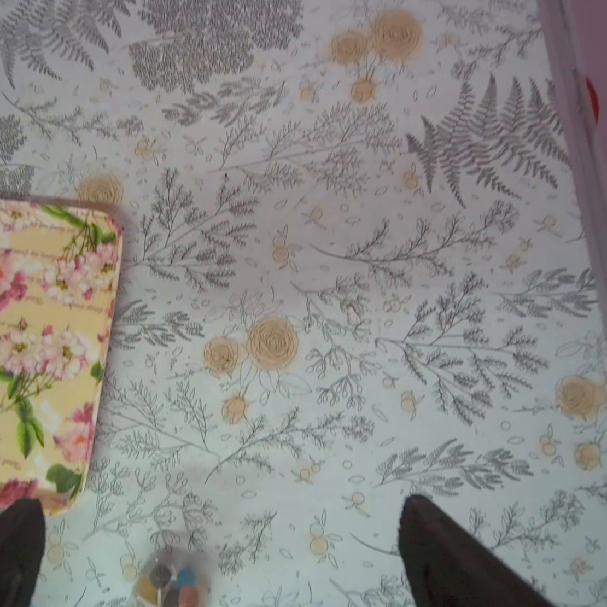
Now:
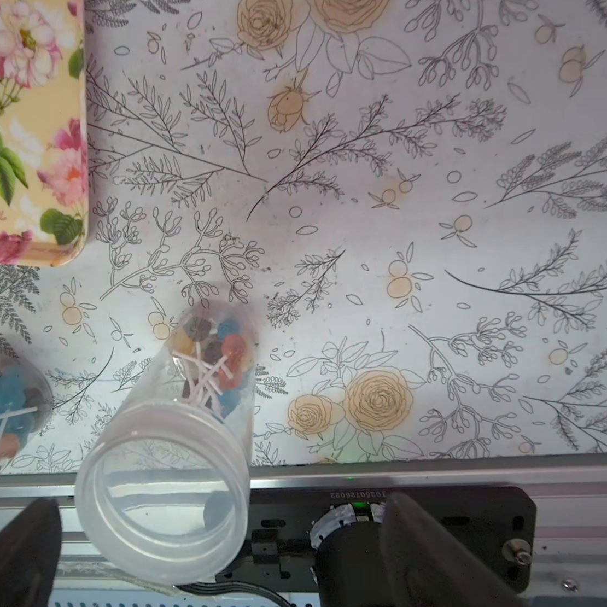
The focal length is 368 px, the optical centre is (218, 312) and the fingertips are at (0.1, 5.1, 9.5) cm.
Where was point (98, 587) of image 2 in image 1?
out of view
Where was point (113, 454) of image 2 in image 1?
out of view
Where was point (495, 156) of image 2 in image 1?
[372, 453]
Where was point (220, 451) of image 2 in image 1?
out of view
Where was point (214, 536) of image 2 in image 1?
out of view
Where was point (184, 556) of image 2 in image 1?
out of view
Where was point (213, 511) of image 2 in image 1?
out of view
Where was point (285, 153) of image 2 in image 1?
[233, 438]
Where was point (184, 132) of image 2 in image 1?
[164, 417]
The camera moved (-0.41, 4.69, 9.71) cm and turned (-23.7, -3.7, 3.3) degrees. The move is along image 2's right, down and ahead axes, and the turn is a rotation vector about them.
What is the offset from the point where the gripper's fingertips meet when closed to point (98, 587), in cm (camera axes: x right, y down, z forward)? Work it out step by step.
Match in image 1: out of view, so can't triangulate
Depth by eye ~ 28.5 cm
Right of the camera ~ -9.3 cm
Down from the camera ~ 19.9 cm
Offset = (right, down, depth) - fingertips = (-9.3, 19.9, 28.5) - (0.1, 5.1, 9.5) = (-9.4, 14.8, 19.0) cm
Between the fingers? no
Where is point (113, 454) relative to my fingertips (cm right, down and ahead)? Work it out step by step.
Match in image 1: out of view, so can't triangulate
Depth by eye ~ 12.3 cm
Right of the camera ~ -3.5 cm
Down from the camera ~ 4.4 cm
Offset = (right, down, depth) - fingertips = (-3.5, 4.4, 12.3) - (0.1, 5.1, 9.5) = (-3.6, -0.7, 2.8) cm
Between the fingers? no
